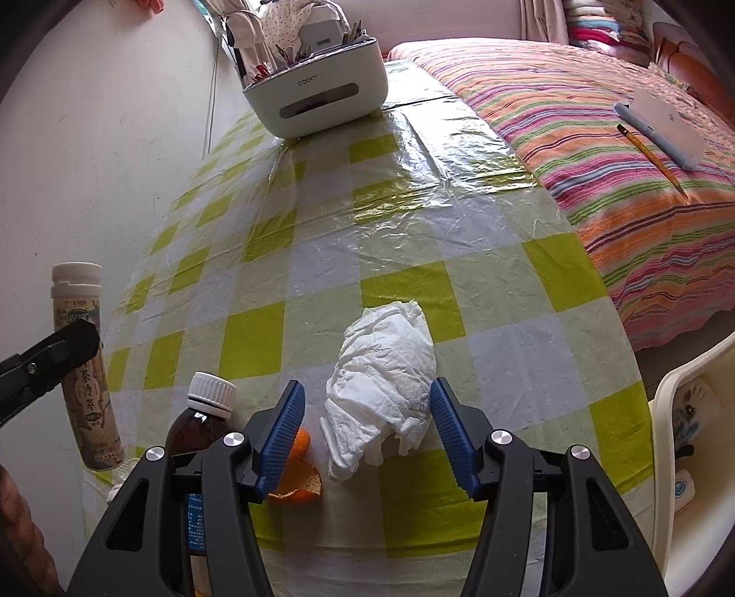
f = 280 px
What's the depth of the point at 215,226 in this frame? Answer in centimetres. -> 30.3 centimetres
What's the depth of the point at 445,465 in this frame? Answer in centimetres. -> 11.7 centimetres
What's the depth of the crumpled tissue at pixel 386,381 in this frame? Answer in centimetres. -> 11.8 centimetres
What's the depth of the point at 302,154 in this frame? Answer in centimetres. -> 33.7 centimetres
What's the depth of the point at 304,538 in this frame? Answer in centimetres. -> 11.3 centimetres
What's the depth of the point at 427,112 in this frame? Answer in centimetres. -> 31.4 centimetres
